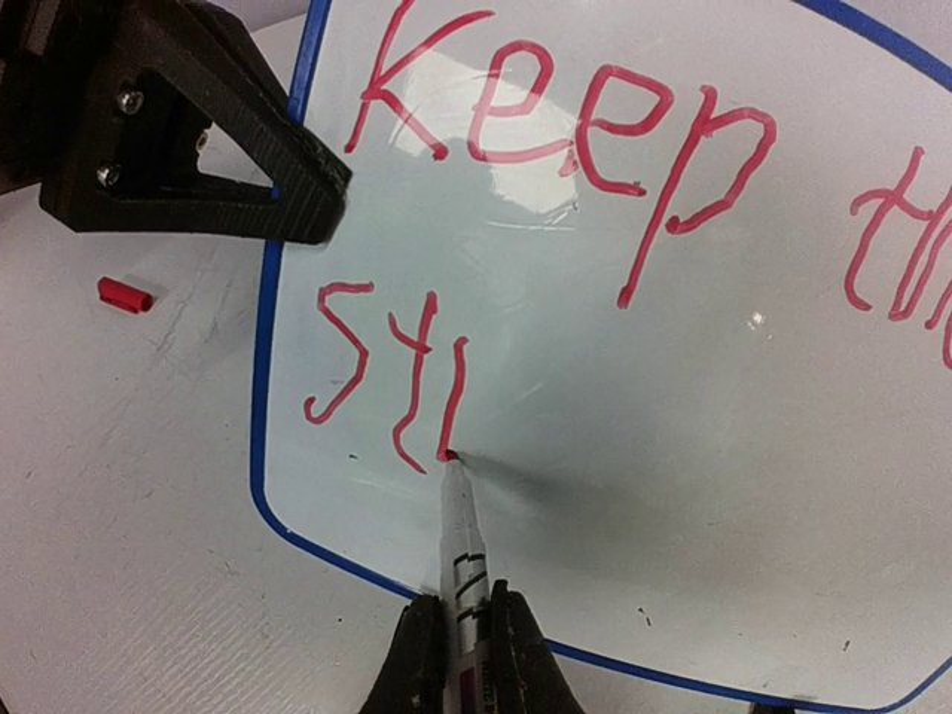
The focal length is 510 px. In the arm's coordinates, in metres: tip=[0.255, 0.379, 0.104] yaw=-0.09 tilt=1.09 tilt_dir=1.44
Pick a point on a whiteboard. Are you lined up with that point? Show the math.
Whiteboard: pixel (632, 267)
Going straight down, the gripper lands at: (475, 618)
Gap right in the image ~ 0.035 m
Gap up in the image ~ 0.070 m
Image right, in the arm's axes = (cos(yaw), sin(yaw)) = (cos(-0.09), sin(-0.09)) = (0.996, -0.090)
Image up, in the arm's axes = (-sin(yaw), cos(yaw)) = (0.090, 0.996)
Move = gap right * image right + gap up * image up = 0.035 * (0.996, -0.090) + 0.070 * (0.090, 0.996) = (0.041, 0.067) m
New position = tip + move = (0.255, 0.379) + (0.041, 0.067) = (0.296, 0.446) m
Distance to move = sqrt(0.041**2 + 0.067**2) = 0.079 m
Lined up (within 0.02 m)? 0.079 >= 0.02, so no
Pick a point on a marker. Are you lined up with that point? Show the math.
Marker: pixel (464, 549)
Going straight down, the gripper lands at: (475, 618)
Gap right in the image ~ -0.001 m
Gap up in the image ~ 0.016 m
Image right, in the arm's axes = (cos(yaw), sin(yaw)) = (cos(-0.09), sin(-0.09)) = (0.996, -0.090)
Image up, in the arm's axes = (-sin(yaw), cos(yaw)) = (0.090, 0.996)
Move = gap right * image right + gap up * image up = -0.001 * (0.996, -0.090) + 0.016 * (0.090, 0.996) = (0.000, 0.016) m
New position = tip + move = (0.255, 0.379) + (0.000, 0.016) = (0.255, 0.395) m
Distance to move = sqrt(0.000**2 + 0.016**2) = 0.016 m
Lined up (within 0.02 m)? 0.016 < 0.02, so yes
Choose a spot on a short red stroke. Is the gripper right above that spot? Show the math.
Short red stroke: pixel (351, 289)
Going straight down, the gripper lands at: (475, 618)
Gap right in the image ~ -0.033 m
Gap up in the image ~ 0.082 m
Image right, in the arm's axes = (cos(yaw), sin(yaw)) = (cos(-0.09), sin(-0.09)) = (0.996, -0.090)
Image up, in the arm's axes = (-sin(yaw), cos(yaw)) = (0.090, 0.996)
Move = gap right * image right + gap up * image up = -0.033 * (0.996, -0.090) + 0.082 * (0.090, 0.996) = (-0.025, 0.085) m
New position = tip + move = (0.255, 0.379) + (-0.025, 0.085) = (0.230, 0.464) m
Distance to move = sqrt((-0.025)**2 + 0.085**2) = 0.089 m
Lined up (within 0.02 m)? 0.089 >= 0.02, so no
